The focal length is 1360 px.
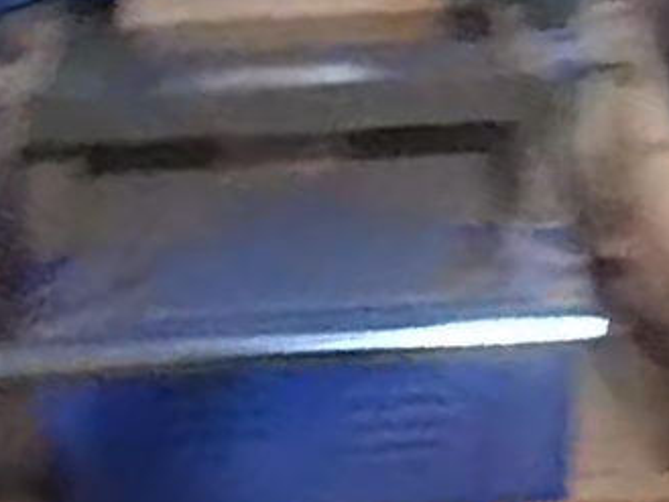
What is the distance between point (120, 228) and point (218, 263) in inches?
5.04

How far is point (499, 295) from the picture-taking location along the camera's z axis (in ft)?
5.790

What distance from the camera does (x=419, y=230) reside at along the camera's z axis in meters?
1.705

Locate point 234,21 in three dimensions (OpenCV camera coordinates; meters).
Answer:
(-0.113, -0.264, 1.571)

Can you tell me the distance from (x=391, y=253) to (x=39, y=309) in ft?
1.445

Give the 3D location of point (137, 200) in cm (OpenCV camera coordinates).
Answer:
(-23.9, -6.3, 168.7)

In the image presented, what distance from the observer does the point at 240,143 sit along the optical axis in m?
1.655

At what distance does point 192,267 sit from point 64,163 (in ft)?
0.694

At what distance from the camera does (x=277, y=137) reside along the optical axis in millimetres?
1653

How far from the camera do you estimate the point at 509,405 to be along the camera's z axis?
1.900 metres

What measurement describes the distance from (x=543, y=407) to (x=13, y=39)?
2.855 ft

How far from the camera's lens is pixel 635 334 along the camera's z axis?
1999mm

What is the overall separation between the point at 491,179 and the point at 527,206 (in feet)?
0.226

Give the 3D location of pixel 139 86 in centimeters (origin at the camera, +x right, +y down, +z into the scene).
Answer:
(-22.5, -19.1, 159.9)

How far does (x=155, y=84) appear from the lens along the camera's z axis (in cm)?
160.3

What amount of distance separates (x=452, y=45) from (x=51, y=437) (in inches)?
29.87

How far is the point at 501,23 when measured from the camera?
5.043 ft

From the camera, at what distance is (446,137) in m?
1.640
